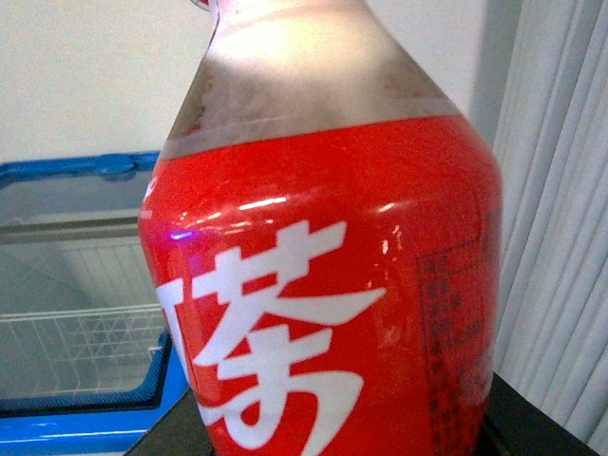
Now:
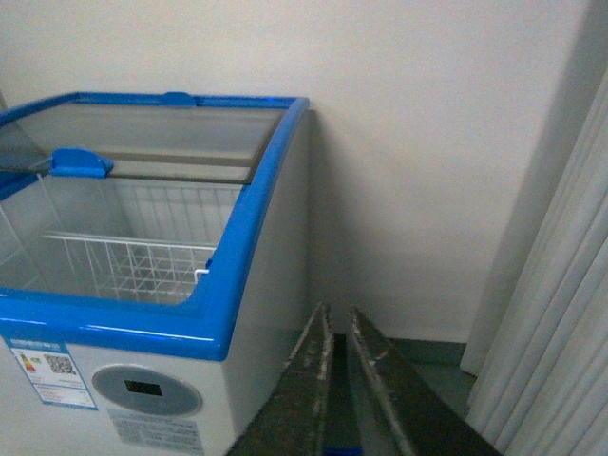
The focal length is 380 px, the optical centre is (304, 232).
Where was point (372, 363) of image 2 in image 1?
on the gripper
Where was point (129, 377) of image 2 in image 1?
out of view
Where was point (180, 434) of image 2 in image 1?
out of view
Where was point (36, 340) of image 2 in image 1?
out of view
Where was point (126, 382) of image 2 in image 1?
out of view
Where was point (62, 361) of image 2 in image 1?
out of view
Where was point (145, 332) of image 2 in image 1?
[106, 432]
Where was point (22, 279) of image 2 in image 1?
out of view
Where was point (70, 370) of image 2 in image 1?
out of view
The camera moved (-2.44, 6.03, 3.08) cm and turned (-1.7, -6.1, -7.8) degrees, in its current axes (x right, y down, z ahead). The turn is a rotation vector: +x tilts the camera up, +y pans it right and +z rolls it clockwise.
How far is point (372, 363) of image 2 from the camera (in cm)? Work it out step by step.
Same point in image 1: it moves with the camera, so can't triangulate
Depth by eye ≈ 7.5 cm
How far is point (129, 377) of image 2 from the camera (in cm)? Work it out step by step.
Same point in image 1: out of view, so can't triangulate
Depth by eye ≈ 37.4 cm
